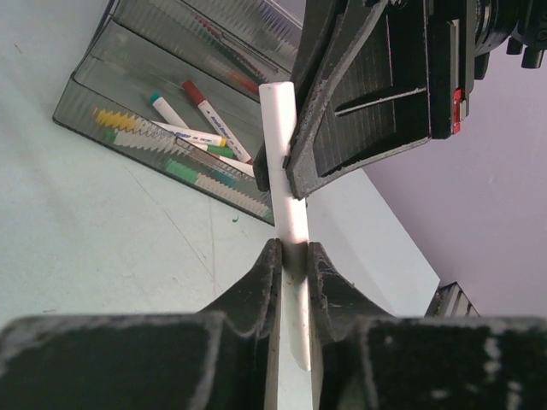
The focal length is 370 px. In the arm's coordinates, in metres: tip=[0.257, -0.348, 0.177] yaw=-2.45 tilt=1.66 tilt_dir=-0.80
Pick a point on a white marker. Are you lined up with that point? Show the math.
White marker: at (211, 141)
Where the gripper would land if lowered vertically: (126, 374)
Offset right in the picture ≈ -0.004 m
Offset up in the picture ≈ 0.225 m
Picture right, in the arm's axes = (cos(yaw), sin(yaw)) = (cos(-2.45), sin(-2.45)) = (-0.770, -0.638)
Picture up, in the arm's axes = (-sin(yaw), cos(yaw)) = (0.638, -0.770)
Move = offset right × picture right + offset up × picture up = -0.004 × (-0.770, -0.638) + 0.225 × (0.638, -0.770) = (0.147, -0.171) m
Goal = tip + move = (0.257, -0.348) + (0.147, -0.171) = (0.404, -0.519) m
Length of the move = √(0.147² + (-0.171)²) = 0.225 m
Lined up (within 0.02 m)? 0.225 ≥ 0.02, so no
